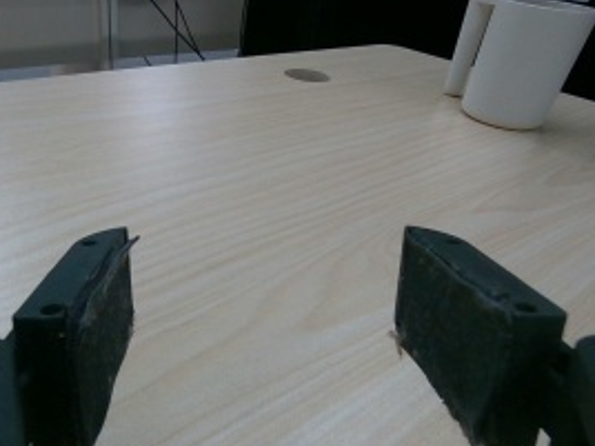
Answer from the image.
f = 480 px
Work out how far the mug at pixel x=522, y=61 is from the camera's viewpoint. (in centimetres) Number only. 41.0
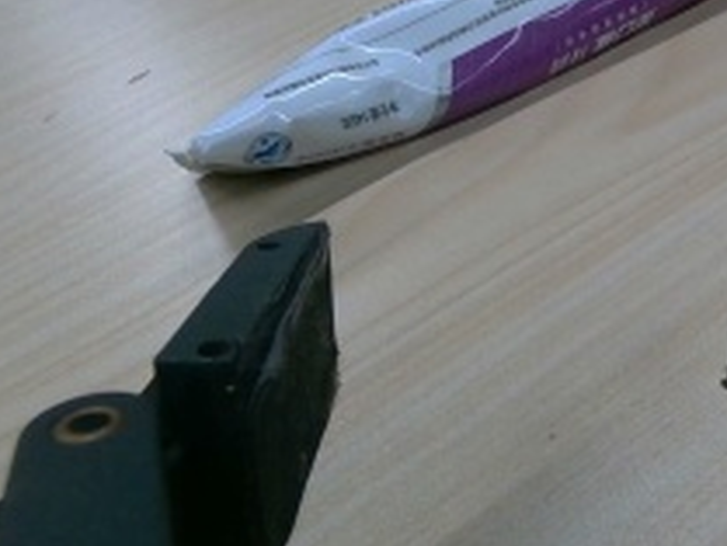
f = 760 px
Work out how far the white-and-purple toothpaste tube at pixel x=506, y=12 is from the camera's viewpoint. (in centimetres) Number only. 19.7
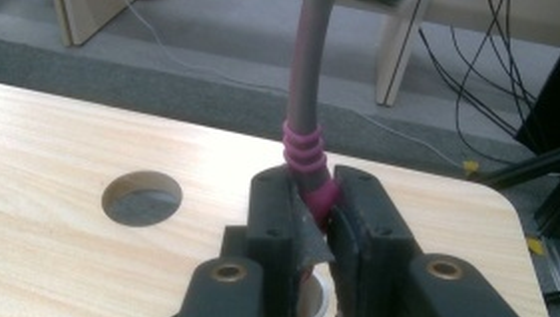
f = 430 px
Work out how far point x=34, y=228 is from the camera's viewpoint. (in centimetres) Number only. 24.4
